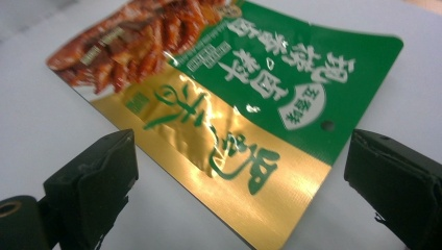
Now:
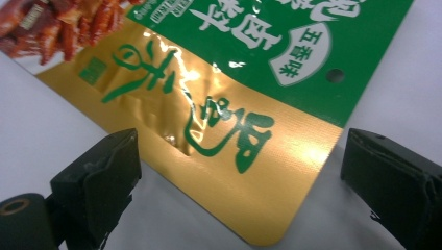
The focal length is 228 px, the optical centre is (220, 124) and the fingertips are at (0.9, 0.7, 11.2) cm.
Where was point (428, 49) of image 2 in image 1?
[399, 110]
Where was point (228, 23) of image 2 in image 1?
[248, 76]
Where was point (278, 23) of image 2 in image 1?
[286, 80]
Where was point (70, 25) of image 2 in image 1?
[121, 65]
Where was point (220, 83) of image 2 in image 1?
[239, 123]
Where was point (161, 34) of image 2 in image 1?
[194, 80]
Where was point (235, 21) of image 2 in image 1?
[252, 75]
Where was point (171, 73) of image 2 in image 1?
[201, 111]
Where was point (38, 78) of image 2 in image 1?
[91, 105]
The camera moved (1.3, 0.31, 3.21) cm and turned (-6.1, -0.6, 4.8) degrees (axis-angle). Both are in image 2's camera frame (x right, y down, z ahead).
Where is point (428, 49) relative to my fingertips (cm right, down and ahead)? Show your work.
In image 1: (399, 110)
Lens distortion: small
With the camera's turn undone = (399, 110) rotated by (6.1, 0.6, -4.8) degrees = (403, 70)
Parallax in x = 403 - 428 = -25 px
Pixels from centre = 403 - 220 = 183 px
Depth = (focal length * move right - pixels from centre * move ahead) / parallax = (228 * 1.3 - 183 * 3.21) / (-25) = (296.4 - 587.43) / (-25) = -291.03 / (-25) = 11.6 cm
Right of the camera = (x - centre x) * depth / focal length = (428 - 220) * 11.6 / 228 = 10.6 cm
Down from the camera = (y - centre y) * depth / focal length = (49 - 124) * 11.6 / 228 = -3.8 cm
Offset = (right, down, depth) - fingertips = (10.6, -3.8, 11.6) - (0.9, 0.7, 11.2) = (9.7, -4.5, 0.4) cm
Between the fingers? no
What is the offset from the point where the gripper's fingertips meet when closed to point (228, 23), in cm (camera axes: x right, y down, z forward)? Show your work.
In image 1: (248, 76)
Lens distortion: small
With the camera's turn undone = (248, 76) rotated by (6.1, 0.6, -4.8) degrees = (246, 48)
Parallax in y = 48 - 23 = 25 px
Pixels from centre = 48 - 124 = -76 px
Depth = (focal length * move down - pixels from centre * move ahead) / parallax = (228 * 0.31 - (-76) * 3.21) / 25 = (70.68 - (-243.96)) / 25 = 314.64 / 25 = 12.6 cm
Right of the camera = (x - centre x) * depth / focal length = (228 - 220) * 12.6 / 228 = 0.4 cm
Down from the camera = (y - centre y) * depth / focal length = (23 - 124) * 12.6 / 228 = -5.6 cm
Offset = (right, down, depth) - fingertips = (0.4, -5.6, 12.6) - (0.9, 0.7, 11.2) = (-0.5, -6.3, 1.4) cm
Between the fingers? no
